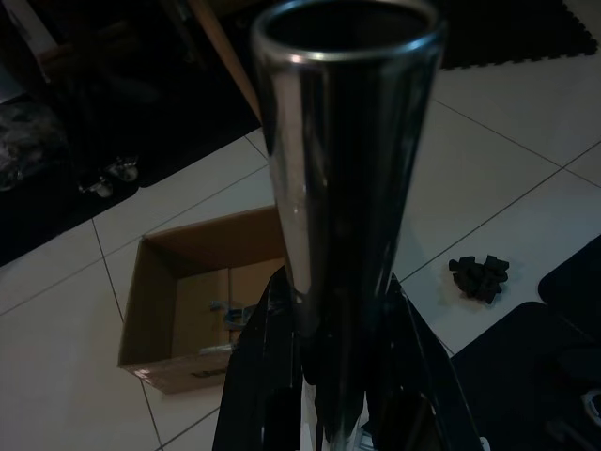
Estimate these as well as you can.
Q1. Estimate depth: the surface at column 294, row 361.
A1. Maybe 6.5 centimeters.

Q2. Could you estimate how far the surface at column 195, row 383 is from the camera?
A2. Close to 70.7 centimeters.

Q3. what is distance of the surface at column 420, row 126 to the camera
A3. I'd estimate 6.1 centimeters.

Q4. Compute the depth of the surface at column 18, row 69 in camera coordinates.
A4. Depth: 123.8 centimeters.

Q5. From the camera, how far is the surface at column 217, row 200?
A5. It's roughly 103.2 centimeters from the lens.

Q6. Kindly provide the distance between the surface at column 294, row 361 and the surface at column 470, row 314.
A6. About 73.3 centimeters.

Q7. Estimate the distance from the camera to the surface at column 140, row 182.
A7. 114.1 centimeters, roughly.

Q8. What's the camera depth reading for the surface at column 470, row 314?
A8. It's about 70.3 centimeters away.

